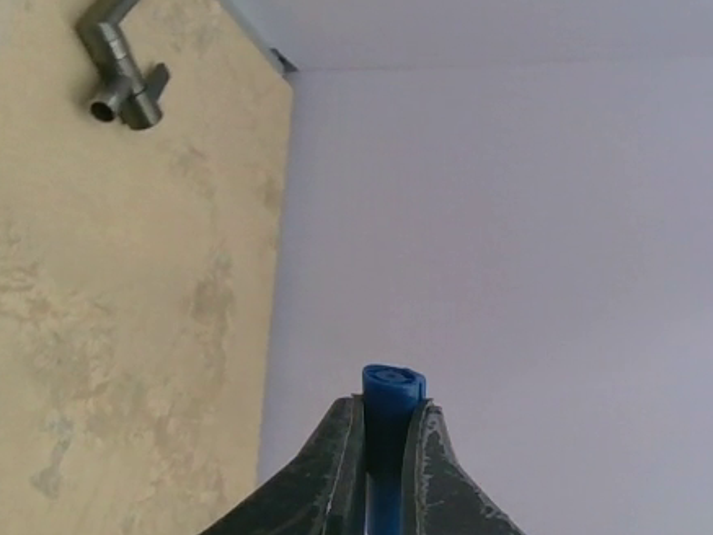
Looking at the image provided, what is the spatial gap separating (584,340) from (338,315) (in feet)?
0.970

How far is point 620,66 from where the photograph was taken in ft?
2.720

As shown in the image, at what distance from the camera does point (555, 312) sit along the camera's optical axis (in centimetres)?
78.8

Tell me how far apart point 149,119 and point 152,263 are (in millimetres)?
125

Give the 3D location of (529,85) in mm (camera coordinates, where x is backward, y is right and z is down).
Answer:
(-858, 215, -224)

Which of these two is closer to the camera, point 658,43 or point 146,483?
point 146,483

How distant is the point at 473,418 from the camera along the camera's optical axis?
789mm

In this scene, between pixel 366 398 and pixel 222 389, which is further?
pixel 222 389

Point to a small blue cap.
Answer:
(394, 449)

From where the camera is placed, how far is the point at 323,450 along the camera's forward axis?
10.9cm

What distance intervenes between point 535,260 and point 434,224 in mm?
131

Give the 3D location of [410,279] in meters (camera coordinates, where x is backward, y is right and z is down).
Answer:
(-0.848, 0.067, 0.016)

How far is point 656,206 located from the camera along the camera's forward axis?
0.779 m

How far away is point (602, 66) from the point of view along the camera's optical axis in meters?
0.836

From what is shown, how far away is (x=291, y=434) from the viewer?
0.848 meters

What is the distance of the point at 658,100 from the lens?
2.644 ft

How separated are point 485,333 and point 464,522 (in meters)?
0.741

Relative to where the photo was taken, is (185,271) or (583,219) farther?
(583,219)
